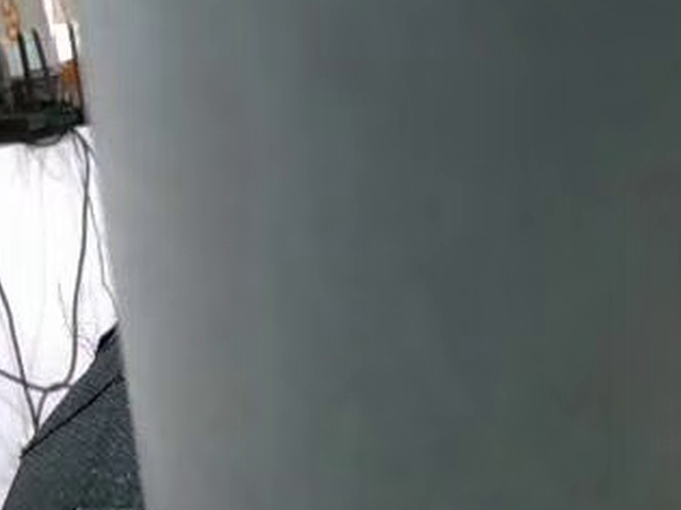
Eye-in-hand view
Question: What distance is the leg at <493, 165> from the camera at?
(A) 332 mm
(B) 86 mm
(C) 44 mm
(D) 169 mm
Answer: C

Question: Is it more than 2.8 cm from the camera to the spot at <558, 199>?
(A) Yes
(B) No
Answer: A

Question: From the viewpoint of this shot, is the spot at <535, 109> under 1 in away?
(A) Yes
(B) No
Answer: B

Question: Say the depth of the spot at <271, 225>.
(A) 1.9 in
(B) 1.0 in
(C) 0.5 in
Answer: A

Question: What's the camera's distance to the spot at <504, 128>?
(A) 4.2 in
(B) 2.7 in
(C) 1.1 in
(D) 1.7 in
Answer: D

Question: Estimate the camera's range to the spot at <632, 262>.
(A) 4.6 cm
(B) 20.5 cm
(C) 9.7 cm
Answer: A

